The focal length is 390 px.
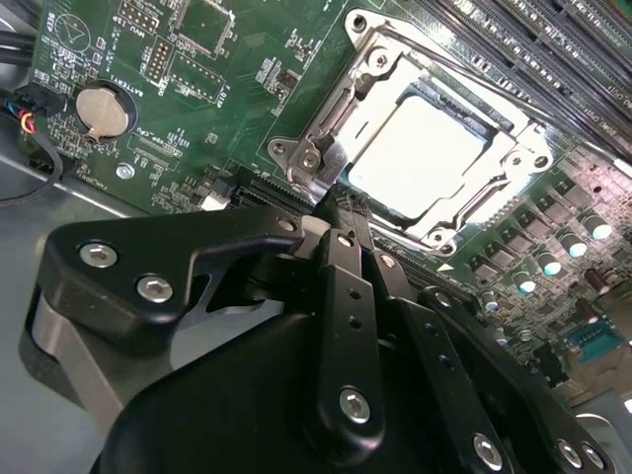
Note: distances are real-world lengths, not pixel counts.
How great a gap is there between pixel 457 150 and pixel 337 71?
0.056 metres

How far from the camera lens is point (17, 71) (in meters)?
0.163

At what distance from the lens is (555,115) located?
150mm

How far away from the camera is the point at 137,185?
17.7cm

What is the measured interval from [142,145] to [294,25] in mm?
80

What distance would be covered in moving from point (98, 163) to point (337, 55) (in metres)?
0.112

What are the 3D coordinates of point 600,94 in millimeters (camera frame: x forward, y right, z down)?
(144, 106, -52)

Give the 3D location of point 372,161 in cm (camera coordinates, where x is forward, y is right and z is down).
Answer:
(15.7, 2.3, -2.9)

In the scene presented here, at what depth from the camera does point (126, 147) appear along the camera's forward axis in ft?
0.544

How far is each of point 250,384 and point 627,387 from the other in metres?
0.223

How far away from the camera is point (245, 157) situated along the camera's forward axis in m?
0.167

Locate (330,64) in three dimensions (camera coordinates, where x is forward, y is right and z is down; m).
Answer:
(0.143, 0.006, -0.063)

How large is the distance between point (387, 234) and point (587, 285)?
0.366 feet

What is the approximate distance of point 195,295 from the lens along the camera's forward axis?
92 mm

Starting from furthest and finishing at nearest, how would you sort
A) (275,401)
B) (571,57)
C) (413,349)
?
(571,57) → (413,349) → (275,401)

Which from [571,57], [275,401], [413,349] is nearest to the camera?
[275,401]

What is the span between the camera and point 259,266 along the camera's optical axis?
106mm

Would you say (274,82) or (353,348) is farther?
(274,82)

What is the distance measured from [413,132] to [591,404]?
18.2cm

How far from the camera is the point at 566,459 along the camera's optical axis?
0.074 m

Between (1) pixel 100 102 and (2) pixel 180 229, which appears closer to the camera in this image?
(2) pixel 180 229

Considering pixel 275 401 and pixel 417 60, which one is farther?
pixel 417 60

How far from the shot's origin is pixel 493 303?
0.200 metres
